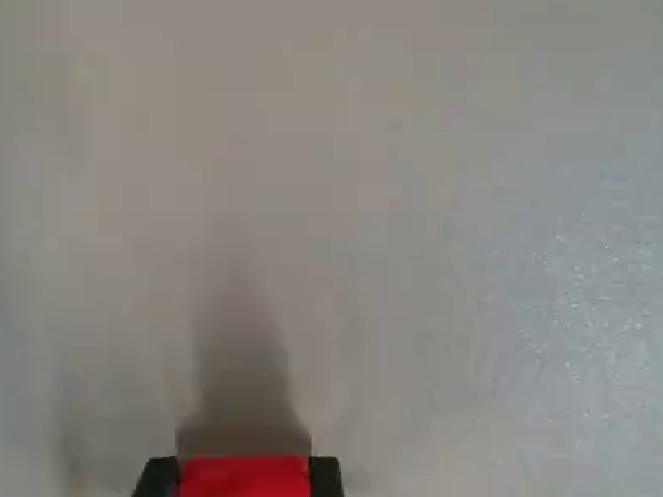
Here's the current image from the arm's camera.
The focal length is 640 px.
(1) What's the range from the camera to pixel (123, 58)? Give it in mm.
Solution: 154 millimetres
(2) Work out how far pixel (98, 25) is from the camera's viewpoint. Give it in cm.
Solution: 15.3 centimetres
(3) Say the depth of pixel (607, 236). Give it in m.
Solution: 0.172 metres
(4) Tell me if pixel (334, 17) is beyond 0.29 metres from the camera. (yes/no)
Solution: no
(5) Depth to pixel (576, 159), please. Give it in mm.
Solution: 169 millimetres
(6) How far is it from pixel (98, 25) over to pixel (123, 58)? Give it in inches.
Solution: 0.4 inches
